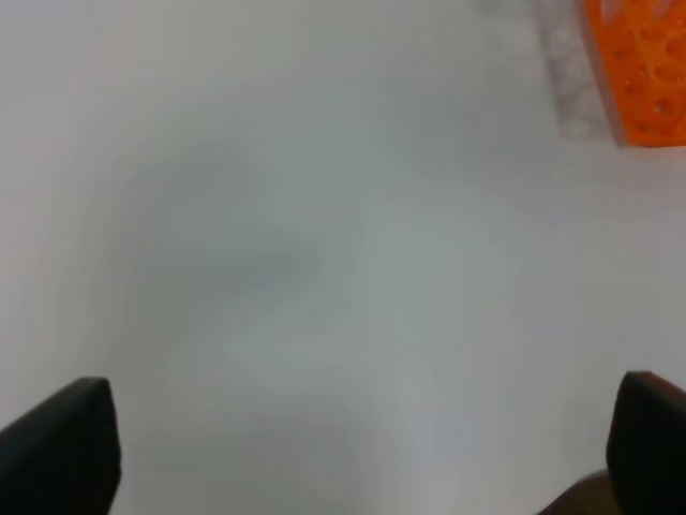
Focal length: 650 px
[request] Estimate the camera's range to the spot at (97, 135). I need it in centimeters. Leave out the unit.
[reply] 46.5
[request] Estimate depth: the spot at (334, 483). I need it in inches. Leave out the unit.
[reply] 14.3
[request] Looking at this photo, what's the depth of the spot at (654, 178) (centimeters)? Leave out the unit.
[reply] 44.5
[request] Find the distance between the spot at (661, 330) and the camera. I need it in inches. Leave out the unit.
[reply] 15.5
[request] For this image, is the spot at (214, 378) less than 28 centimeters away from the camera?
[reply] No.
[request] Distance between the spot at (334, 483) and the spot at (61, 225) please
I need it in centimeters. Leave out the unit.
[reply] 24.7
